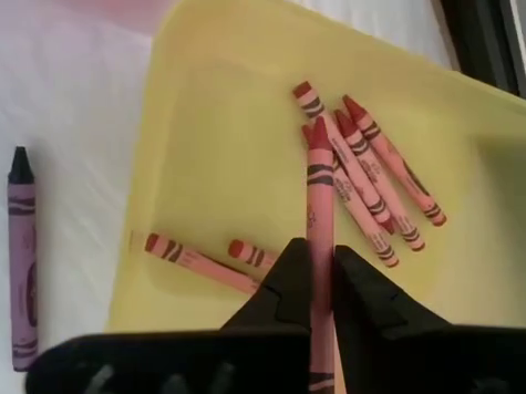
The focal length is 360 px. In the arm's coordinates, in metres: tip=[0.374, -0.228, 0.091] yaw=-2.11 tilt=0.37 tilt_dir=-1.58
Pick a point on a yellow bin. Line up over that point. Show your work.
Yellow bin: at (228, 144)
Spot straight below the gripper: (265, 217)
Error right in the picture ≈ -0.017 m
Error up in the picture ≈ 0.034 m
Picture right, in the arm's axes = (cos(yaw), sin(yaw)) = (cos(-2.11), sin(-2.11)) = (-0.513, -0.858)
Picture up, in the arm's axes = (-sin(yaw), cos(yaw)) = (0.858, -0.513)
Move = error right × picture right + error up × picture up = -0.017 × (-0.513, -0.858) + 0.034 × (0.858, -0.513) = (0.038, -0.003) m
Goal = tip + move = (0.374, -0.228) + (0.038, -0.003) = (0.412, -0.231) m
Distance to move = √(0.038² + (-0.003)²) = 0.038 m
Lined up before the move (within 0.02 m)? 0.038 ≥ 0.02, so no
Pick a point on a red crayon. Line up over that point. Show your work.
Red crayon: at (316, 189)
Spot straight below the gripper: (265, 217)
Error right in the picture ≈ -0.002 m
Error up in the picture ≈ 0.022 m
Picture right, in the arm's axes = (cos(yaw), sin(yaw)) = (cos(-2.11), sin(-2.11)) = (-0.513, -0.858)
Picture up, in the arm's axes = (-sin(yaw), cos(yaw)) = (0.858, -0.513)
Move = error right × picture right + error up × picture up = -0.002 × (-0.513, -0.858) + 0.022 × (0.858, -0.513) = (0.020, -0.010) m
Goal = tip + move = (0.374, -0.228) + (0.020, -0.010) = (0.394, -0.238) m
Distance to move = √(0.020² + (-0.010)²) = 0.022 m
Lined up before the move (within 0.02 m)? 0.022 ≥ 0.02, so no
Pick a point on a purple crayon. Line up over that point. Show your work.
Purple crayon: at (22, 260)
Spot straight below the gripper: (265, 217)
Error right in the picture ≈ -0.095 m
Error up in the picture ≈ -0.007 m
Picture right, in the arm's axes = (cos(yaw), sin(yaw)) = (cos(-2.11), sin(-2.11)) = (-0.513, -0.858)
Picture up, in the arm's axes = (-sin(yaw), cos(yaw)) = (0.858, -0.513)
Move = error right × picture right + error up × picture up = -0.095 × (-0.513, -0.858) + (-0.007) × (0.858, -0.513) = (0.043, 0.085) m
Goal = tip + move = (0.374, -0.228) + (0.043, 0.085) = (0.417, -0.143) m
Distance to move = √(0.043² + 0.085²) = 0.095 m
Lined up before the move (within 0.02 m)? 0.095 ≥ 0.02, so no
